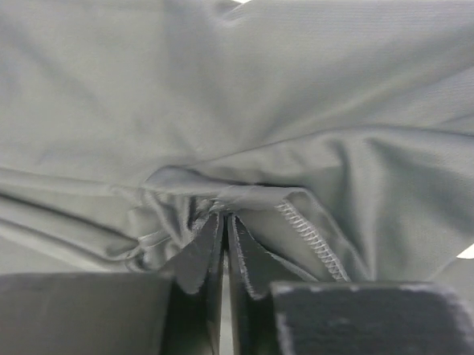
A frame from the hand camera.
The forward distance from the fingertips along the tool axis to the cloth at pixel column 133, row 111 is 0.050 metres.
Relative to the end effector, the cloth at pixel column 133, row 111 falls on the left.
